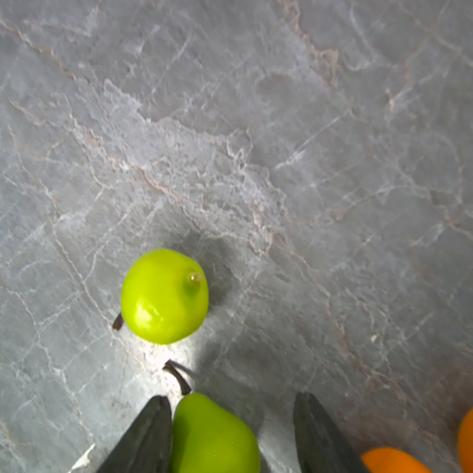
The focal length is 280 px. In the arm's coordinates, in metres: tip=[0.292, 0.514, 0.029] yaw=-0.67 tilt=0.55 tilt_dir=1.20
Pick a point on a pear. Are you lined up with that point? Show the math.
Pear: at (216, 449)
Spot straight below the gripper: (233, 409)
Gap right in the picture ≈ -0.003 m
Gap up in the picture ≈ -0.007 m
Picture right, in the arm's axes = (cos(yaw), sin(yaw)) = (cos(-0.67), sin(-0.67)) = (0.784, -0.621)
Picture up, in the arm's axes = (-sin(yaw), cos(yaw)) = (0.621, 0.784)
Move = gap right * picture right + gap up * picture up = -0.003 * (0.784, -0.621) + (-0.007) * (0.621, 0.784) = (-0.007, -0.004) m
Target = tip + move = (0.292, 0.514) + (-0.007, -0.004) = (0.285, 0.510) m
Distance to move = sqrt((-0.007)^2 + (-0.004)^2) = 0.008 m
Lined up (within 0.02 m)? 0.008 < 0.02, so yes
